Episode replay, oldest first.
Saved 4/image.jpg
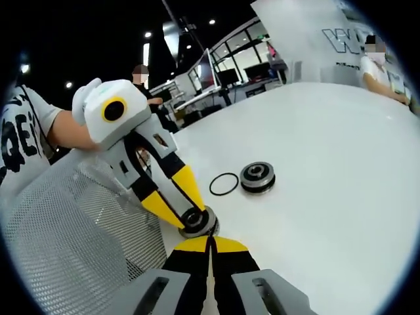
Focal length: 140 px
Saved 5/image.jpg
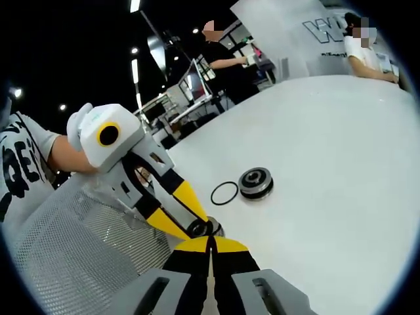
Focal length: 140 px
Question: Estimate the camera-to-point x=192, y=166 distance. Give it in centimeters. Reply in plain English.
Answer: 32.0 centimeters.

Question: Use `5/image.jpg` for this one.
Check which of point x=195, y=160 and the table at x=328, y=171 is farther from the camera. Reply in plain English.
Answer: I think point x=195, y=160.

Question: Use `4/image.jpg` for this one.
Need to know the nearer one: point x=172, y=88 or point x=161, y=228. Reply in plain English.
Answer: Going with point x=161, y=228.

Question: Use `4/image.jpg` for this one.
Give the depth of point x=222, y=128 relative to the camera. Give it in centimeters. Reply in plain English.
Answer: The depth is 39.0 centimeters.

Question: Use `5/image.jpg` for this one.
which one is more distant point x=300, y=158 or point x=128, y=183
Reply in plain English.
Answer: The farther one is point x=300, y=158.

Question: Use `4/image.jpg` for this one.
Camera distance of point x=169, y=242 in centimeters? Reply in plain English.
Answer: Point x=169, y=242 sits about 14.5 centimeters away.

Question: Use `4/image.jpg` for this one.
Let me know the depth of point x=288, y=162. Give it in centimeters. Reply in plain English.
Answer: Looks like 17.0 centimeters.

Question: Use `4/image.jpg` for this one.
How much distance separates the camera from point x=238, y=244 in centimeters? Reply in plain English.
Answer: About 8.7 centimeters from the camera.

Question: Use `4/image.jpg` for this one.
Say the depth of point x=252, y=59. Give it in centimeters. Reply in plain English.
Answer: The camera is 224.3 centimeters from point x=252, y=59.

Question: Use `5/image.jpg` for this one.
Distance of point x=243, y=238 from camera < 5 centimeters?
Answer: No.

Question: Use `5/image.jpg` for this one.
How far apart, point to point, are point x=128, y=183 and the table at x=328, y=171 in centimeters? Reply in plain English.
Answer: Around 22.6 centimeters.

